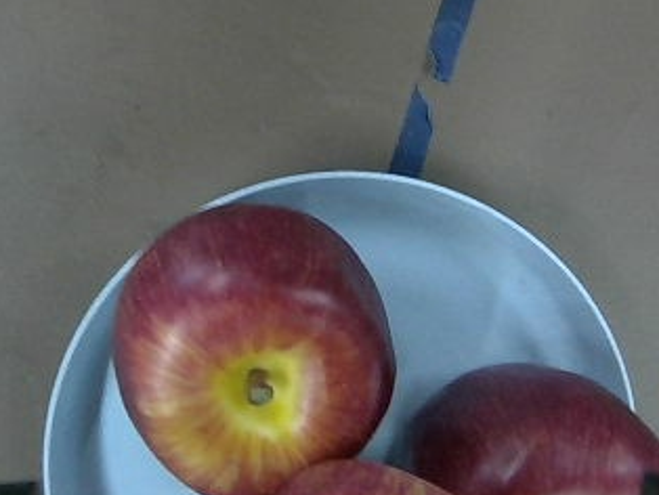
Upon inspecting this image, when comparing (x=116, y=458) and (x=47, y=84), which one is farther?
(x=116, y=458)

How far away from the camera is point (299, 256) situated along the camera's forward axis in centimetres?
24.4

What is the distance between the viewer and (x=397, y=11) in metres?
0.29

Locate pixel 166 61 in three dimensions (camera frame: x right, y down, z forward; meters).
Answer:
(-0.050, -0.057, 0.291)

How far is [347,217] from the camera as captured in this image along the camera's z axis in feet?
0.97

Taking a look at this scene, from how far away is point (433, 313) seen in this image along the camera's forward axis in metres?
0.31

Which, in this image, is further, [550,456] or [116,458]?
[116,458]

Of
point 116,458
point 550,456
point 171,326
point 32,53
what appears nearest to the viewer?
point 171,326

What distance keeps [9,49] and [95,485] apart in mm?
139

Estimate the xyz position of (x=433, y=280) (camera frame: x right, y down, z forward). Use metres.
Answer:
(0.033, 0.010, 0.311)

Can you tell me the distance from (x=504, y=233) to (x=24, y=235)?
14.7cm

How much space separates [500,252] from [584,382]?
0.151 ft

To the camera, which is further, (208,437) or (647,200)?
(647,200)

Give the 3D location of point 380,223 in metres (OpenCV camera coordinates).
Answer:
(0.016, -0.008, 0.299)

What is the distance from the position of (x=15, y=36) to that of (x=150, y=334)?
10.9 centimetres

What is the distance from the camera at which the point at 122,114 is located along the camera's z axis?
29.3 centimetres

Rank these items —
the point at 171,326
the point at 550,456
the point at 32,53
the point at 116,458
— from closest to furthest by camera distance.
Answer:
the point at 171,326, the point at 550,456, the point at 32,53, the point at 116,458

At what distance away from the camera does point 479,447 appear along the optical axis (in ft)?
0.86

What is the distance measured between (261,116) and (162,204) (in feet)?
0.14

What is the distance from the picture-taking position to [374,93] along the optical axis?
0.30 metres

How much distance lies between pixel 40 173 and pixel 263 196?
71mm

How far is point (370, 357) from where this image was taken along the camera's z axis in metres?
0.25

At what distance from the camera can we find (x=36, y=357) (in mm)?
309
